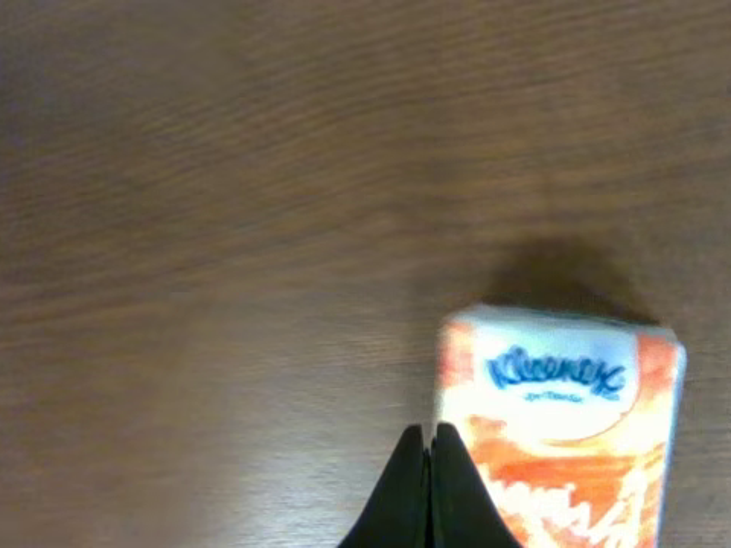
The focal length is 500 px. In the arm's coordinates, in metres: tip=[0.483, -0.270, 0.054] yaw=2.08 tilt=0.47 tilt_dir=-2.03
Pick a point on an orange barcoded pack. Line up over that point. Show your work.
Orange barcoded pack: at (561, 381)
Spot straight below the gripper: (457, 410)
Gap right in the image ≈ 0.024 m
Gap up in the image ≈ 0.010 m
Image right, in the arm's axes = (cos(yaw), sin(yaw)) = (cos(2.08), sin(2.08)) = (-0.487, 0.873)
Image up, in the arm's axes = (-sin(yaw), cos(yaw)) = (-0.873, -0.487)
Move = gap right × image right + gap up × image up = 0.024 × (-0.487, 0.873) + 0.010 × (-0.873, -0.487) = (-0.020, 0.016) m
Target = tip + move = (0.483, -0.270) + (-0.020, 0.016) = (0.463, -0.254) m
Distance to move = √((-0.020)² + 0.016²) = 0.026 m
Lined up before the move (within 0.02 m)? 0.026 ≥ 0.02, so no
